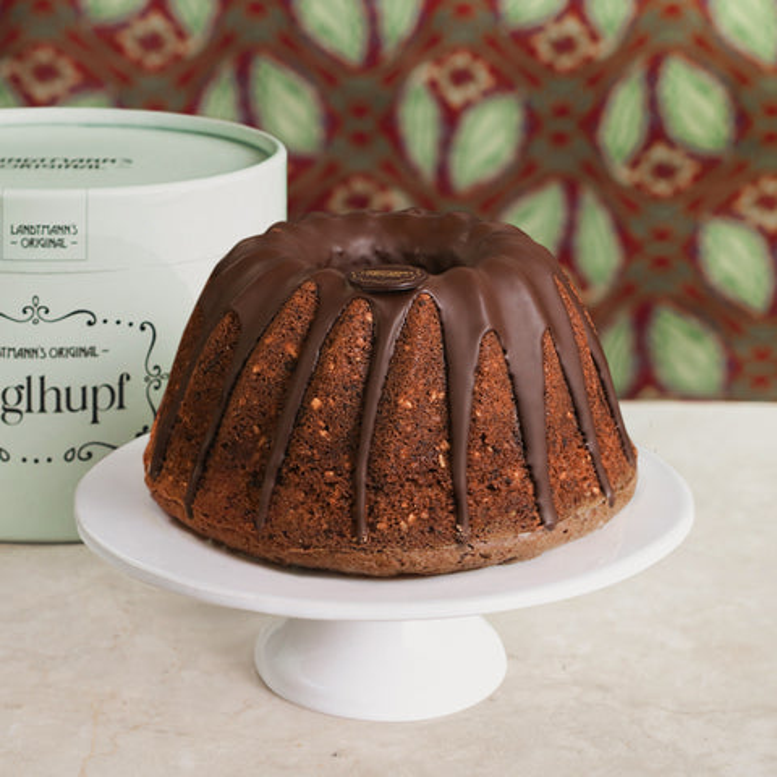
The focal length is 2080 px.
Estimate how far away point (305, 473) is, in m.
0.813
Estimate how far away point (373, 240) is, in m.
0.910
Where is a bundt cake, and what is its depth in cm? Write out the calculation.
Pixel: (392, 399)
Opposite edges: (164, 399), (615, 403)
Apparent span = sqrt((615 - 164)^2 + (403 - 399)^2) = 451 px
Actual span ≈ 17.9 cm
Distance = focal length * actual span / apparent span = 2080 * 17.9 / 451 = 82.6 cm
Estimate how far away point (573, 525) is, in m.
0.837
